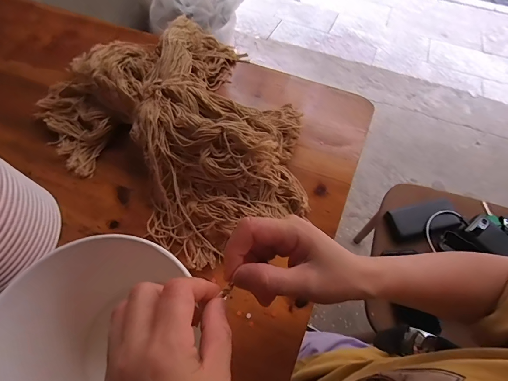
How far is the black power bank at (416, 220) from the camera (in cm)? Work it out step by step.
Endpoints: (388, 228), (455, 208)
Physical size ≈ 16.0 cm
Size in the image = √((455 − 388)² + (228 − 208)²) = 70 px
Focal length ≈ 300 px
Depth = focal length × physical size ÷ size in the image = 300 × 16.0 ÷ 70 = 68.6 cm
